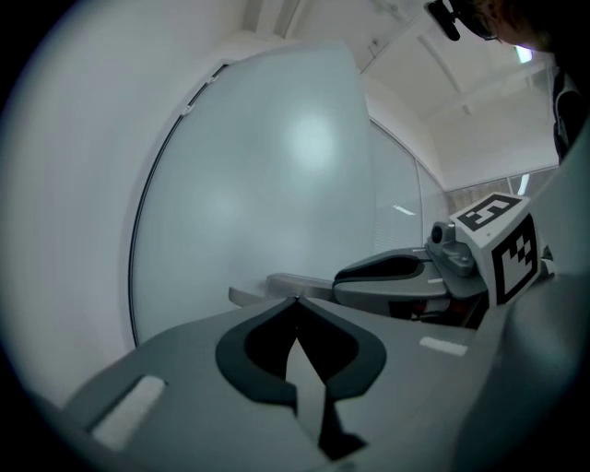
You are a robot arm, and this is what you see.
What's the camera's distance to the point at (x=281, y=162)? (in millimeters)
245 millimeters
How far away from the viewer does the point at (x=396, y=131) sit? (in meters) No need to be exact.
1.11 meters
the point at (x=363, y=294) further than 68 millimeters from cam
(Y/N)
Y
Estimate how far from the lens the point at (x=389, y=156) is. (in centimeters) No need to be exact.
100 centimeters
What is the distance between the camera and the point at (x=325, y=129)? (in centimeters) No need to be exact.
26 centimeters
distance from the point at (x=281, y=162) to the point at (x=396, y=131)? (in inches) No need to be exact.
68 inches
